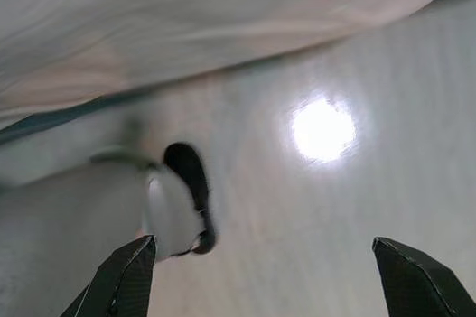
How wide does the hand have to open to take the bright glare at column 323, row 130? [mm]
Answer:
around 103 millimetres
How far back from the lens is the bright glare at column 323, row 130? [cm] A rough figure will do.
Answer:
around 60 centimetres
